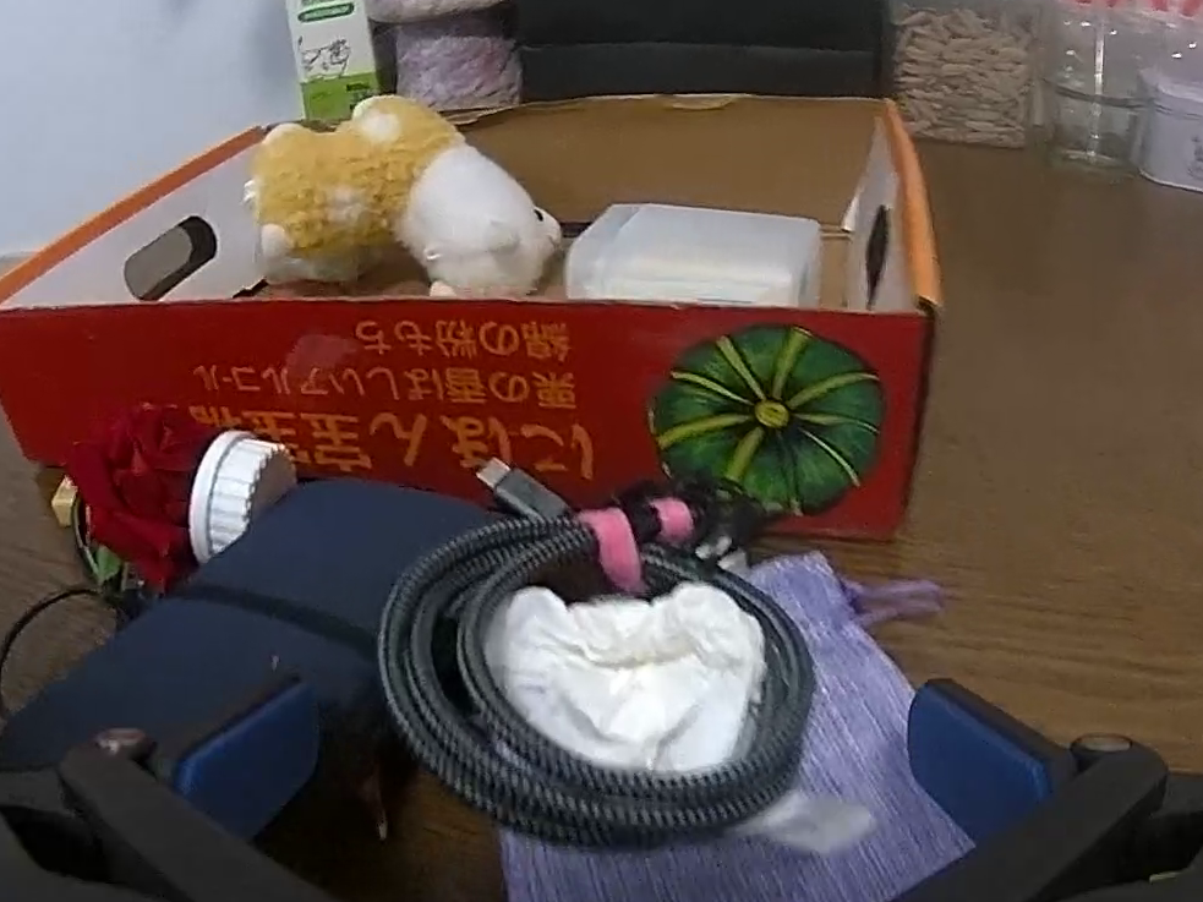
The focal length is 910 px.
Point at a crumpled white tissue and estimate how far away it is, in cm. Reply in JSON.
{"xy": [634, 676], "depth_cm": 17.7}
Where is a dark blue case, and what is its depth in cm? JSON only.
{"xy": [273, 602], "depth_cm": 18.6}
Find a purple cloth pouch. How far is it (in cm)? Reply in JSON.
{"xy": [738, 859], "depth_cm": 16.8}
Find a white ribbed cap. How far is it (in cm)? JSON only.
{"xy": [236, 492], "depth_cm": 23.3}
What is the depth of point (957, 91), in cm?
54.7
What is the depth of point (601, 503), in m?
0.26
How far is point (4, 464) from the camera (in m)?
0.32
